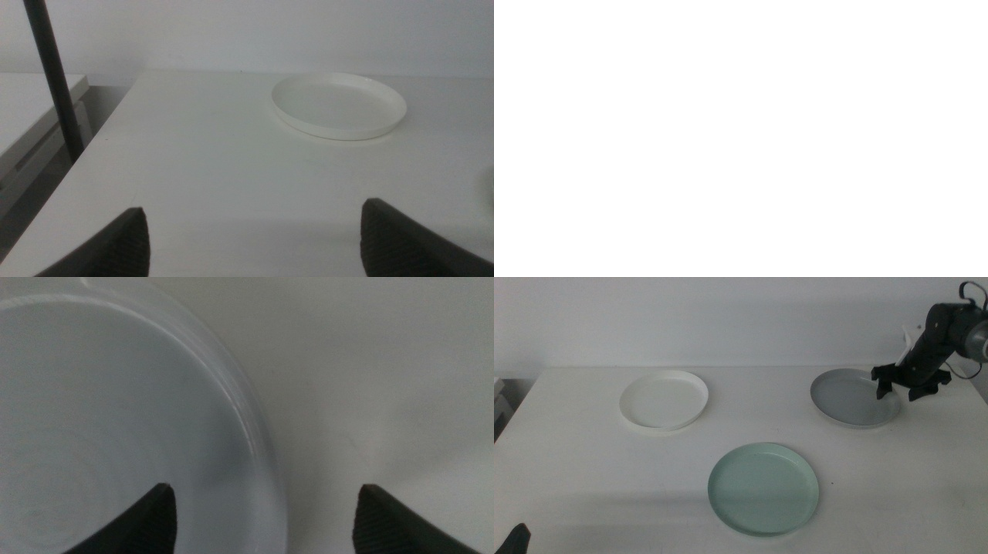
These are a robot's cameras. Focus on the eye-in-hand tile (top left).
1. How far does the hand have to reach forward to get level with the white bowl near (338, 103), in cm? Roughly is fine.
40 cm ahead.
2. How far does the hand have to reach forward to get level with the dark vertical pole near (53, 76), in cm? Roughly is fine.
28 cm ahead.
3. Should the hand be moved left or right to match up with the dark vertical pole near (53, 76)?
Left, no doubt.
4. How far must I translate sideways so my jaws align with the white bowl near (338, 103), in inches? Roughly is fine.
Roughly 5 in to the right.
